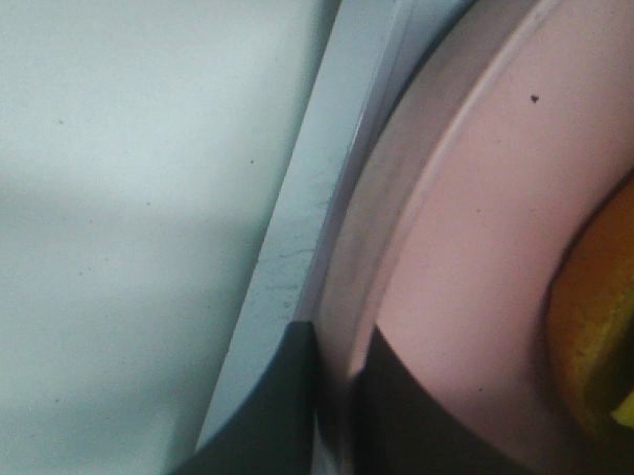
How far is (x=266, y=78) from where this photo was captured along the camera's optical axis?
0.637 feet

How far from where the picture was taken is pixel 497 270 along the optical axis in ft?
0.449

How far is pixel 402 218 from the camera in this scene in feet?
0.270

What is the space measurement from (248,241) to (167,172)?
4.4cm

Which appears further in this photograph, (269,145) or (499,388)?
(269,145)

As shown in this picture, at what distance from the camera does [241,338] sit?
181 millimetres

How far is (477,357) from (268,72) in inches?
4.87

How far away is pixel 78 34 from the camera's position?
15.2 cm

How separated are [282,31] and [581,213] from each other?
121 mm

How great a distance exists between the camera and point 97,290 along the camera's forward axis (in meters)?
0.175

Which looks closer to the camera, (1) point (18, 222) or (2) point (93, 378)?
(1) point (18, 222)

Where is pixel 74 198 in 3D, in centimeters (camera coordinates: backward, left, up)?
(-16.3, 7.5, 1.2)

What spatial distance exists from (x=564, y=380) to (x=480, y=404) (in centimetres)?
2.5

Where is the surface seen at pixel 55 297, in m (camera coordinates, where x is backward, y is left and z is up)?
(-0.167, 0.082, -0.019)

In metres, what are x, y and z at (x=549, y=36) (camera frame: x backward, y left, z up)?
(-0.111, -0.050, 0.043)

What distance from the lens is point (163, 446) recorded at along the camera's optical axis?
0.686 ft

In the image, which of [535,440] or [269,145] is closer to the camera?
[535,440]

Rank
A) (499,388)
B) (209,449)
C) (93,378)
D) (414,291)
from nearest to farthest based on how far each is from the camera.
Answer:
(209,449) < (414,291) < (499,388) < (93,378)

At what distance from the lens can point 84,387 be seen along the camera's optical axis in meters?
0.180

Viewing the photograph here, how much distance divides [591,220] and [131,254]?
0.469 ft

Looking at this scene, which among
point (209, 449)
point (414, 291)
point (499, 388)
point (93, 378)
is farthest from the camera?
point (93, 378)

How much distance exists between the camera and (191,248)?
0.631 feet

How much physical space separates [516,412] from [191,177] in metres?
0.128
